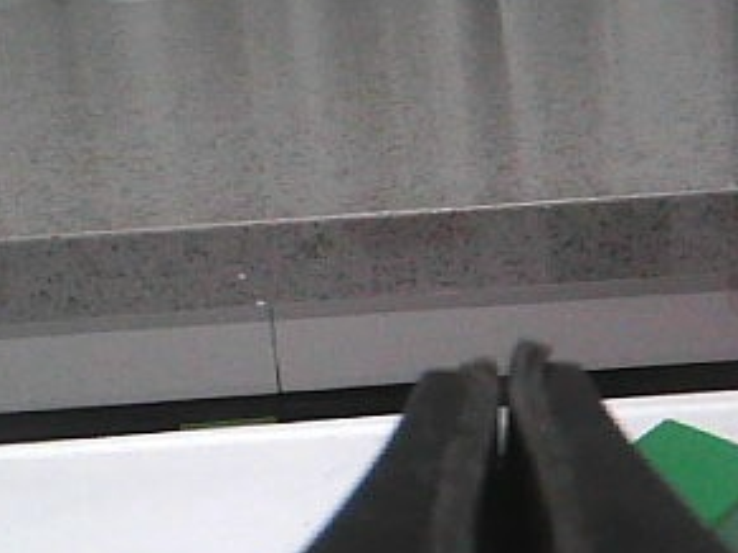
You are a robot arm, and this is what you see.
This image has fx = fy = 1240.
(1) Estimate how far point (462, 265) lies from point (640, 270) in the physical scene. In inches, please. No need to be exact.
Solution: 3
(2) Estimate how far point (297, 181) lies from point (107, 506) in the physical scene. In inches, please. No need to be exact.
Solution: 7
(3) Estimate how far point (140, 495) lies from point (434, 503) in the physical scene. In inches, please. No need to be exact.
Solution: 19
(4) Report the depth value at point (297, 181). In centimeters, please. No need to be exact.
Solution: 61
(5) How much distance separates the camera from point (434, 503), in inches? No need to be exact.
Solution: 4
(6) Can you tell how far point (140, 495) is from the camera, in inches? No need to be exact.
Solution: 22
